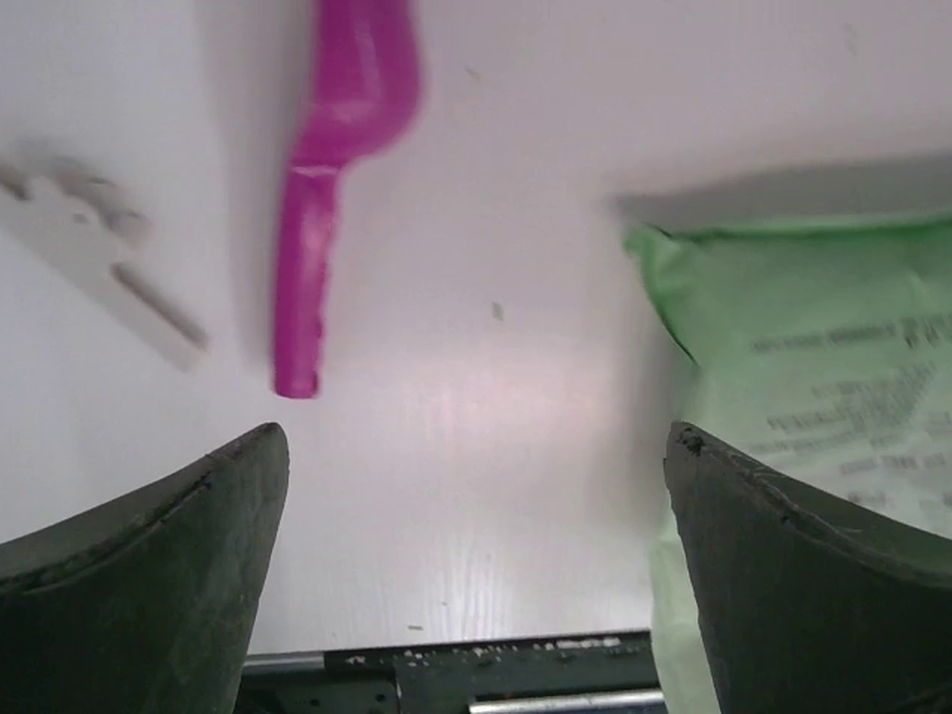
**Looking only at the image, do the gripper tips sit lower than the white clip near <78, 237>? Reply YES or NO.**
YES

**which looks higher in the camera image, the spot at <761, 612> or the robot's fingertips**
the robot's fingertips

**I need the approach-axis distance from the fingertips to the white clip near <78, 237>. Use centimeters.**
approximately 13.3 cm

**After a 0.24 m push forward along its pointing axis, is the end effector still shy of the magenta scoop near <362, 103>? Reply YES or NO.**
NO

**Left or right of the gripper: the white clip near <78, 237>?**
left

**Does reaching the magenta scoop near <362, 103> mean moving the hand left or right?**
left

